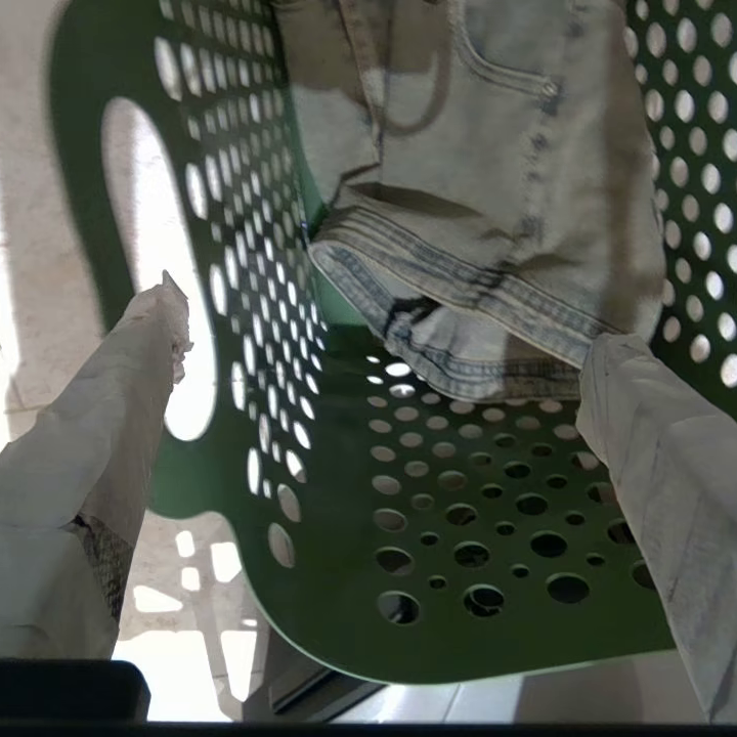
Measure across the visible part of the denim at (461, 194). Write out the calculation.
True span ≈ 20.3 cm
Edge pixels: (328, 211), (651, 171)
Span in the image = √((651 − 328)² + (211 − 171)²) = 325 px
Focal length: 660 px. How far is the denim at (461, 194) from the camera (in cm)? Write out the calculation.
Distance from the camera = focal length × true span / span in the image = 660 × 20.3 / 325 = 41.2 cm
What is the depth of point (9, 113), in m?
0.486
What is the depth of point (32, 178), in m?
0.505
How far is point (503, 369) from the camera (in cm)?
43.4
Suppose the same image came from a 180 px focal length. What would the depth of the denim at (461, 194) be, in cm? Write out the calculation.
Distance from the camera = focal length × true span / span in the image = 180 × 20.3 / 325 = 11.2 cm
